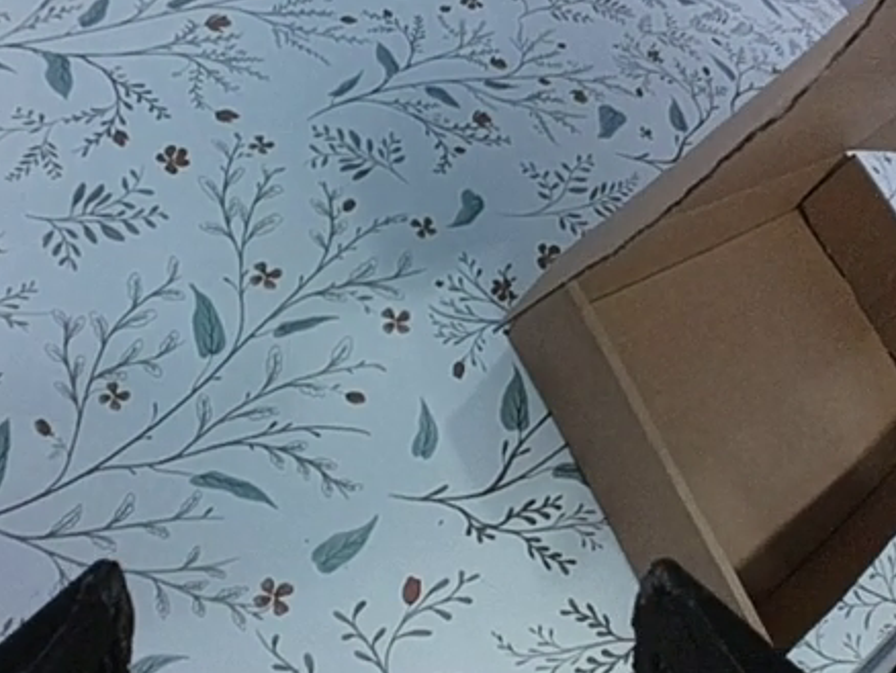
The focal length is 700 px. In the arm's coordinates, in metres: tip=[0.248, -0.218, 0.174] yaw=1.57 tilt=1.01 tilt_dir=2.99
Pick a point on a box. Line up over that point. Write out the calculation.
Box: pixel (759, 371)
Where the gripper would land: (280, 622)
Offset right in the picture ≈ 0.253 m
Offset up in the picture ≈ 0.120 m
Picture right, in the arm's axes = (cos(yaw), sin(yaw)) = (cos(1.57), sin(1.57)) = (0.001, 1.000)
Picture up, in the arm's axes = (-sin(yaw), cos(yaw)) = (-1.000, 0.001)
Move = offset right · picture right + offset up · picture up = 0.253 · (0.001, 1.000) + 0.120 · (-1.000, 0.001) = (-0.120, 0.253) m
Target = tip + move = (0.248, -0.218) + (-0.120, 0.253) = (0.128, 0.035) m
Length of the move = √((-0.120)² + 0.253²) = 0.280 m
Already lined up (within 0.02 m)? 0.280 ≥ 0.02, so no
